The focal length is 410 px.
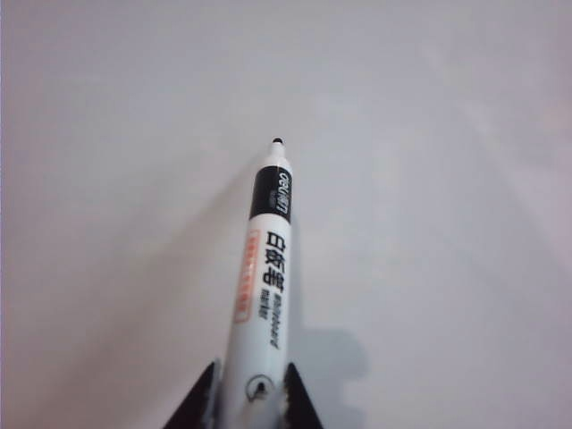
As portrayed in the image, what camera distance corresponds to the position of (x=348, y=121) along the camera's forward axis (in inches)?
7.88

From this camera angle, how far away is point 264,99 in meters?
0.21

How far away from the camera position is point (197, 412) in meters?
0.08

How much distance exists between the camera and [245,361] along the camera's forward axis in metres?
0.09

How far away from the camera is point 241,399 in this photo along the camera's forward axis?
0.283 feet

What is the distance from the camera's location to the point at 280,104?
8.07 inches

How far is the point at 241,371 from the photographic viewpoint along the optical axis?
0.302 ft

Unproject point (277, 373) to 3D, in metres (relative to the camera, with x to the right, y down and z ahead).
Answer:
(-0.003, 0.036, 0.093)

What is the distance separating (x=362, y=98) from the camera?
198mm

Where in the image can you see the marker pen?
[264, 269]
